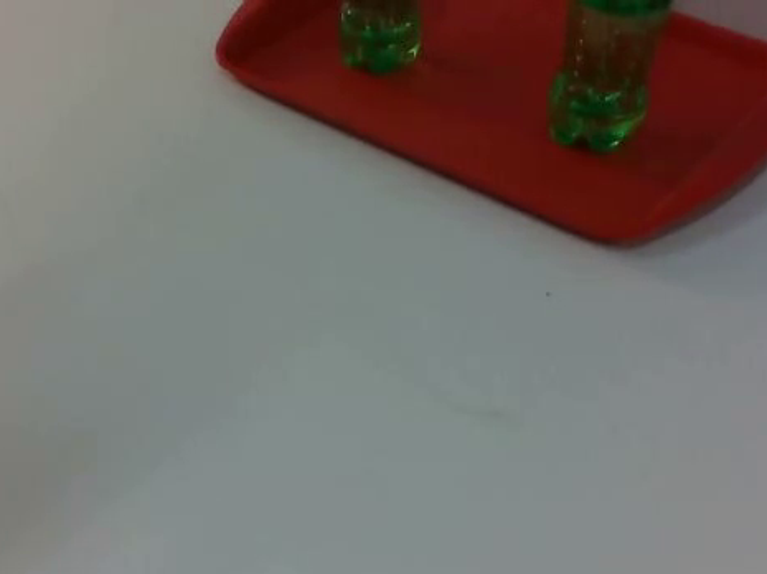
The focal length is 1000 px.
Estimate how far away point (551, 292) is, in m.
0.572
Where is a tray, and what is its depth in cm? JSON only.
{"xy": [467, 114], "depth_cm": 68.4}
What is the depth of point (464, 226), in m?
0.613
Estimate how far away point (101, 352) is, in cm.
55.8
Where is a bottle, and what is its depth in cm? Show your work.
Position in the image: (599, 99)
Edges: (564, 62), (647, 78)
Span in the image = √((647 − 564)² + (78 − 62)²) = 85 px
Physical span ≈ 5.1 cm
Depth = focal length × physical span / span in the image = 1000 × 5.1 / 85 = 60.0 cm
